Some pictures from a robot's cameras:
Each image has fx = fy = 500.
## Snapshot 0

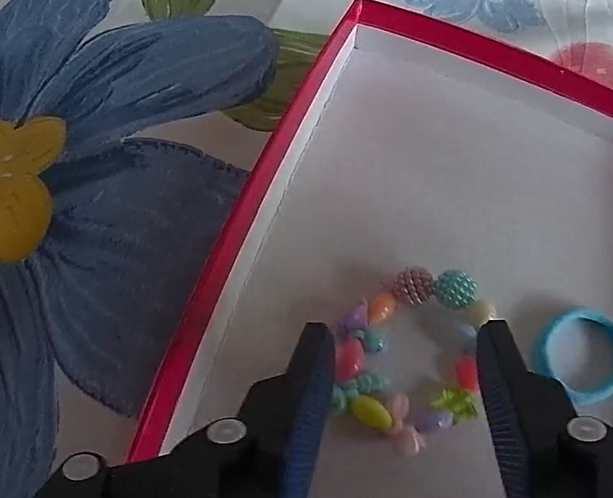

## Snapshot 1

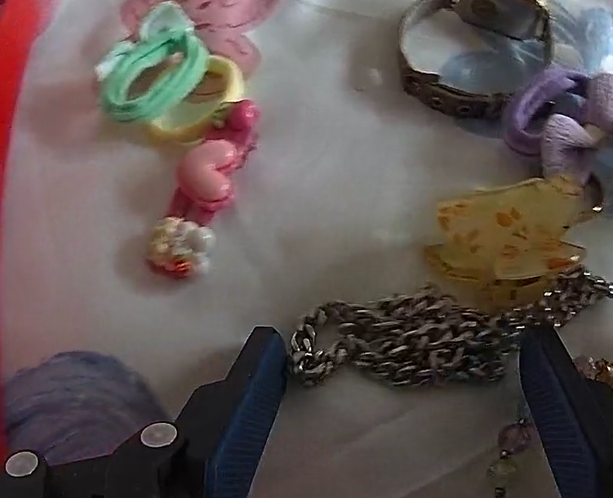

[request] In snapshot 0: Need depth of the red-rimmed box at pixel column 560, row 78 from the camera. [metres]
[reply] 0.194m
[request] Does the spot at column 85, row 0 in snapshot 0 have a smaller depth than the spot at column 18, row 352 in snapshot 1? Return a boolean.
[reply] false
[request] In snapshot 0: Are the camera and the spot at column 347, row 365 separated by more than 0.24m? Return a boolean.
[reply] false
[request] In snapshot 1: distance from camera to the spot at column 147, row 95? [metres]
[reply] 0.155m
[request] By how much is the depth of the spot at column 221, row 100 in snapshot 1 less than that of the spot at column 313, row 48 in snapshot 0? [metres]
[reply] 0.071m
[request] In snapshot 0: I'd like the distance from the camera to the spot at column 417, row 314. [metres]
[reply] 0.164m
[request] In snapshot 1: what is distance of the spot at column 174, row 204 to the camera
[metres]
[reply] 0.144m
